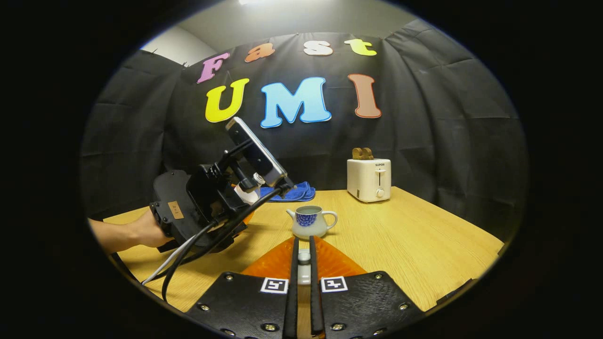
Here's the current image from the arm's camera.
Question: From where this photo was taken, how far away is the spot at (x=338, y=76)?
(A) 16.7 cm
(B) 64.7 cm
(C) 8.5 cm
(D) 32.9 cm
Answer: (B) 64.7 cm

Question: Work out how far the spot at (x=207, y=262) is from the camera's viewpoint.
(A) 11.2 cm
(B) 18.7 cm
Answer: (B) 18.7 cm

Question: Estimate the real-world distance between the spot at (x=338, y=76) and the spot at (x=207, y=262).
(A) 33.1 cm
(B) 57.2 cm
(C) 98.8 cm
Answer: (C) 98.8 cm

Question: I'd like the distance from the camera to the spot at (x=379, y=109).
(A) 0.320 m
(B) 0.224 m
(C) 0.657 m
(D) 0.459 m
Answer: (C) 0.657 m

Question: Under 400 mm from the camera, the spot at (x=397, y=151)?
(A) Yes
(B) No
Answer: (B) No

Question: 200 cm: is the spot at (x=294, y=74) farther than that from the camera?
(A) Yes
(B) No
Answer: (B) No

